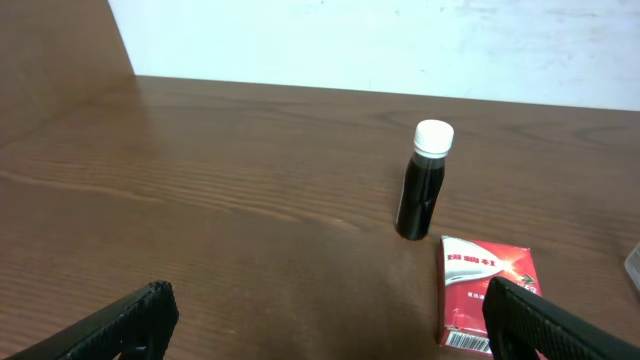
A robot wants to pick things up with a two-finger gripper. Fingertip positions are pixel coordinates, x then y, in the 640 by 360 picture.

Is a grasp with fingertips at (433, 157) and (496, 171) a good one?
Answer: No

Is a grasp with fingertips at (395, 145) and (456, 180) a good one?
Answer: Yes

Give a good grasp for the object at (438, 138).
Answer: [[398, 154], [459, 166]]

